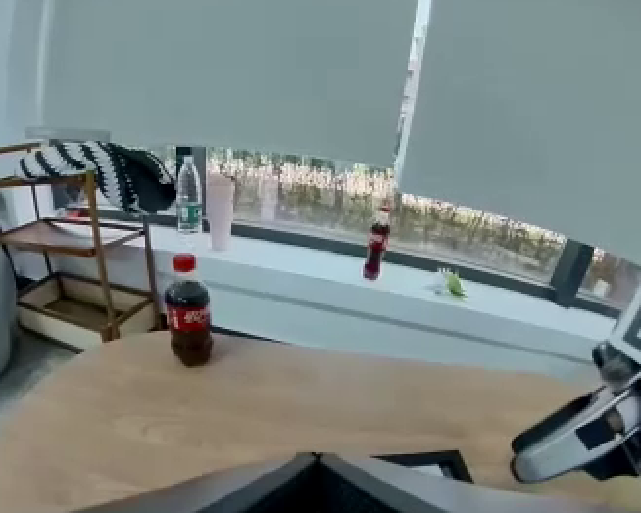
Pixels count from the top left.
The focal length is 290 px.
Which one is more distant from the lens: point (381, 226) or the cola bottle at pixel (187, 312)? Point (381, 226)
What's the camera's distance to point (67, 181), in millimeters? 697 millimeters
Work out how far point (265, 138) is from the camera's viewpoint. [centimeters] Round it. 107 centimeters
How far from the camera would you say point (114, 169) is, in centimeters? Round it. 77 centimeters
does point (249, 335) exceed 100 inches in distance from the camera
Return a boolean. False
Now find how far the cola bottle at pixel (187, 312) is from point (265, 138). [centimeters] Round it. 87 centimeters
